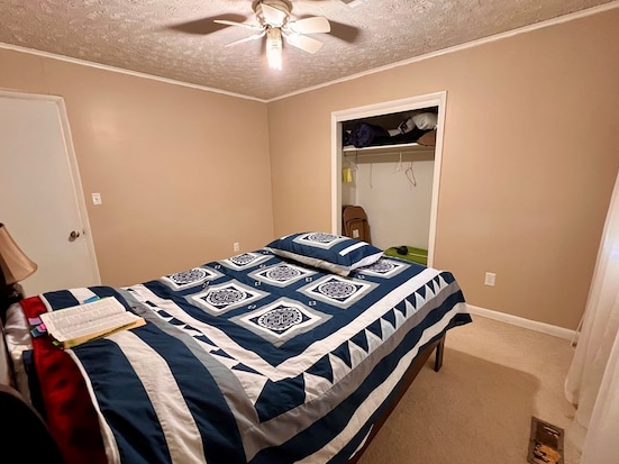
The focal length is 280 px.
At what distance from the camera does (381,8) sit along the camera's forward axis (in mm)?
1818

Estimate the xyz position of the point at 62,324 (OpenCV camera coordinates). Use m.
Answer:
(-0.95, 0.36, 1.07)

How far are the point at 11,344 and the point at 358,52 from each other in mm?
2851

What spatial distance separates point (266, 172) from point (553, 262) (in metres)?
3.34

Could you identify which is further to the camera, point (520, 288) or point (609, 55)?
point (520, 288)

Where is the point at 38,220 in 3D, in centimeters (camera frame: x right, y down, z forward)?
(-232, -9, 240)

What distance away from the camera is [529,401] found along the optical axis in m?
1.72

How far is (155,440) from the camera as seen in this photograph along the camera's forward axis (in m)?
0.67

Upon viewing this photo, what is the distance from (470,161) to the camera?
2.52 meters

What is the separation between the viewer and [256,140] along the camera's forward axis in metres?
3.88

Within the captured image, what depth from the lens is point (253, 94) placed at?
3.65 metres

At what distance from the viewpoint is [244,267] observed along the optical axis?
6.69ft

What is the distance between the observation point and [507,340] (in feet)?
7.57

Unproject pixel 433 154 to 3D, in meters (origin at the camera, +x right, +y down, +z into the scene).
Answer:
(1.42, -0.89, 3.28)

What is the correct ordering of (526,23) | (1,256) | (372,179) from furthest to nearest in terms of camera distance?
(372,179) → (526,23) → (1,256)

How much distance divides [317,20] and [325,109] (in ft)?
5.55

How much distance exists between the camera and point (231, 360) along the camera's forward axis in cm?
102

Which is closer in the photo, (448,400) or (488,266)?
(448,400)

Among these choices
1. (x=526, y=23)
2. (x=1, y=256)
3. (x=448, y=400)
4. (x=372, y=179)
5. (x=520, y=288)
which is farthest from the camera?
(x=372, y=179)

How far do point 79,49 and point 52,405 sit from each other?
9.00ft

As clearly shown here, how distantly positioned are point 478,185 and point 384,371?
200 cm

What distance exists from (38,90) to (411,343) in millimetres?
3335

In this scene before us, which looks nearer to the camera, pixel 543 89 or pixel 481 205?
pixel 543 89
